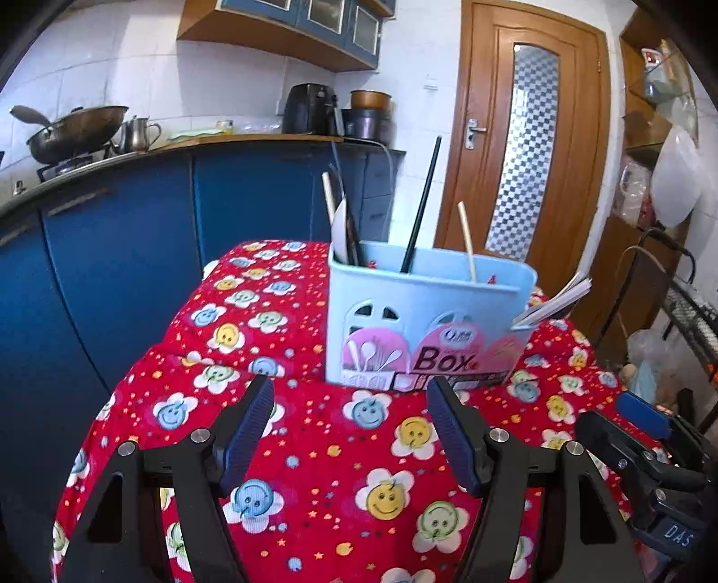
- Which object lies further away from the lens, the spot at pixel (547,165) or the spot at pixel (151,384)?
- the spot at pixel (547,165)
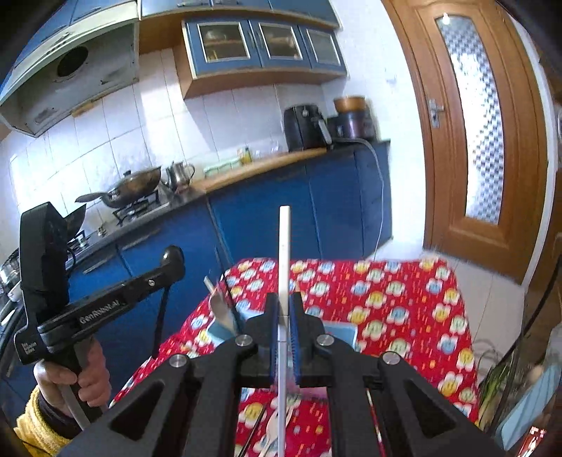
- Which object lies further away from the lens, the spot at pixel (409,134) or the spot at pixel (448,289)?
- the spot at pixel (409,134)
